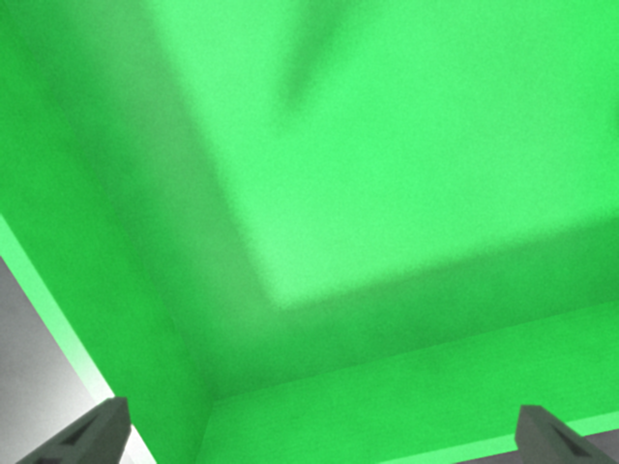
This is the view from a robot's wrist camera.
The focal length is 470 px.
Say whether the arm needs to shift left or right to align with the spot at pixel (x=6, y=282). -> I'm going with left.
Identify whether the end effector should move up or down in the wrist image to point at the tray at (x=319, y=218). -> Needs to go up.
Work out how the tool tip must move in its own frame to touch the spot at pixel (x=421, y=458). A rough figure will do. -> To get to the spot at pixel (x=421, y=458): 2 cm right, 2 cm down and 1 cm forward.
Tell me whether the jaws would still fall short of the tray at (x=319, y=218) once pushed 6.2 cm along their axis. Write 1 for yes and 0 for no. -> 0
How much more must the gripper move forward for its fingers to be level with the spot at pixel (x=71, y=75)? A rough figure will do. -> 4 cm forward.
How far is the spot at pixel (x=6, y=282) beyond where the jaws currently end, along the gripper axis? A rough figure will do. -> 5 cm along the approach axis.
